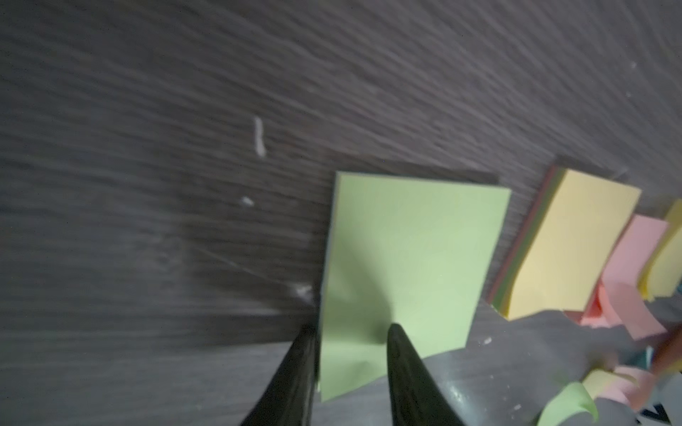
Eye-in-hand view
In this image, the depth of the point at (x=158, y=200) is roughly 2.5 in.
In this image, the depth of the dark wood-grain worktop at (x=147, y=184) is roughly 2.4 in.
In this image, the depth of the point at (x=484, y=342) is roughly 5.9 in.
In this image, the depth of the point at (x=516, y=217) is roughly 4.5 in.
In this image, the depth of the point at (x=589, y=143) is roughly 4.5 in.
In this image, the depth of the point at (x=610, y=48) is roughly 3.8 in.
